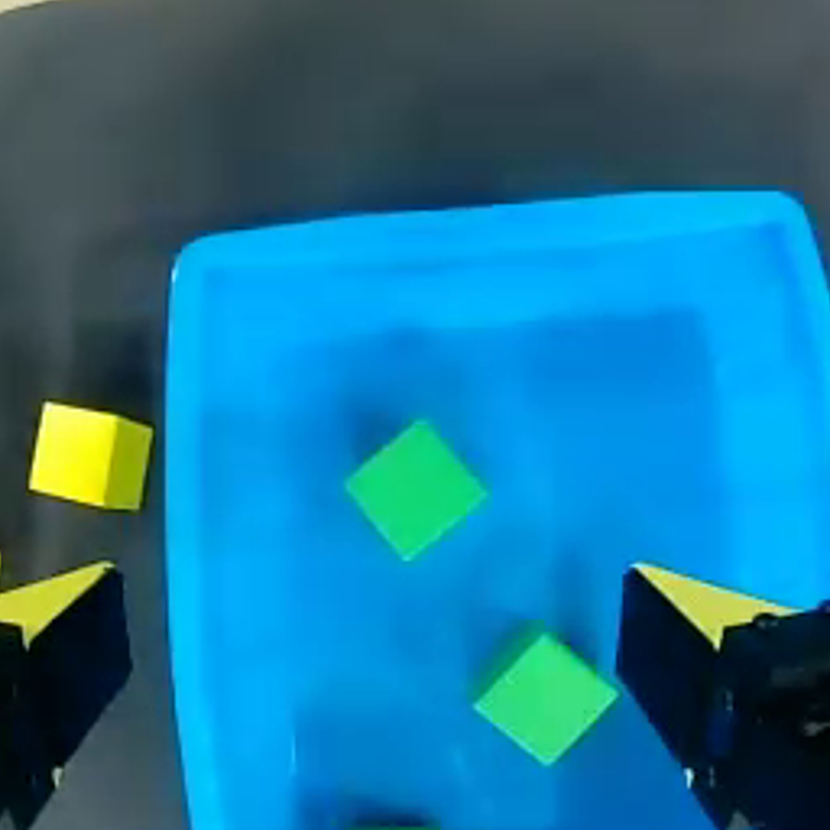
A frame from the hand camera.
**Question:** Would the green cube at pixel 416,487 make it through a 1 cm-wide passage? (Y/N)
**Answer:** N

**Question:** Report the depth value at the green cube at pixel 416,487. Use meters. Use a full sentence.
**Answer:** The distance from the camera to the green cube at pixel 416,487 is 0.182 m.

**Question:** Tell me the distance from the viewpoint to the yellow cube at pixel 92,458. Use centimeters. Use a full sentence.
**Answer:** Along the camera's viewing axis, the yellow cube at pixel 92,458 is 20.1 cm out.

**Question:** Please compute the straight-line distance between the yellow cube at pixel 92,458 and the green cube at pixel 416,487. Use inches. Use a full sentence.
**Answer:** The Euclidean distance from the yellow cube at pixel 92,458 to the green cube at pixel 416,487 measures 4.1 in.

